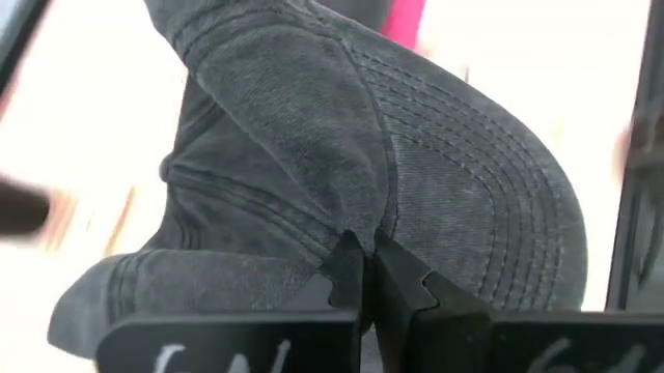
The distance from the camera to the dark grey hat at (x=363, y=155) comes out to 0.119 m.
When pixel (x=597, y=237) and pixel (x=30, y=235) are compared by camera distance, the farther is pixel (x=30, y=235).
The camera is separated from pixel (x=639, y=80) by 0.326 m.
